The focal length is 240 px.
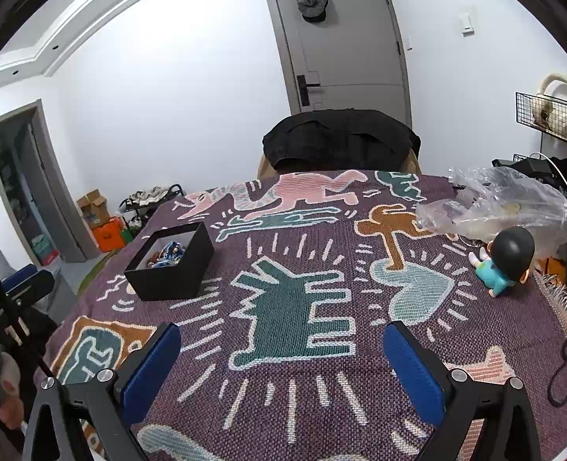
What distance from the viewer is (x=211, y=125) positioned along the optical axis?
65.43 inches

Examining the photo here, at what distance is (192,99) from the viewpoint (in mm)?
1551

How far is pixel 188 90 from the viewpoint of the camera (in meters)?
1.510

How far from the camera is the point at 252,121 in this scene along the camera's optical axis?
5.354 feet

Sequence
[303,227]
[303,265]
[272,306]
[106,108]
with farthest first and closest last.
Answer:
1. [106,108]
2. [303,227]
3. [303,265]
4. [272,306]

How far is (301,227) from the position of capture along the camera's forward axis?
0.414 meters

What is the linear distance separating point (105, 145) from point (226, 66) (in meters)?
1.363

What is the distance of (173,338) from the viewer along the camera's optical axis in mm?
92

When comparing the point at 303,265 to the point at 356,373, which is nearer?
the point at 356,373

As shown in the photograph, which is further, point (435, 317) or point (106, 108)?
point (106, 108)

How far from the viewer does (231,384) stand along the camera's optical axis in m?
0.189

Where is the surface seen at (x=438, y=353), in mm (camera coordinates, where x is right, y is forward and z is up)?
(147, 170, -111)

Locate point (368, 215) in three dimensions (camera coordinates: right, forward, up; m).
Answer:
(0.151, 0.411, 0.028)

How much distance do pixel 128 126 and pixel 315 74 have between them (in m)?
1.577

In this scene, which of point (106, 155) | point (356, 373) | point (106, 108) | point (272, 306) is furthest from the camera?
point (106, 155)

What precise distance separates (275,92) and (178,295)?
161.6cm

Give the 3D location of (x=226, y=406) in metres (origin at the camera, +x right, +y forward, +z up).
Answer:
(-0.051, 0.169, -0.156)

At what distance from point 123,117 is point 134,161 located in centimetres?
43.9

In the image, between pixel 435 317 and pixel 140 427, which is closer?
pixel 140 427

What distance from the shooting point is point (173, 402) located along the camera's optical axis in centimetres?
17.3

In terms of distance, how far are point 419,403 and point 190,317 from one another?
276 millimetres

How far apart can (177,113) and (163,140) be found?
0.859ft

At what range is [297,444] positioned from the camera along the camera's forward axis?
0.435 feet
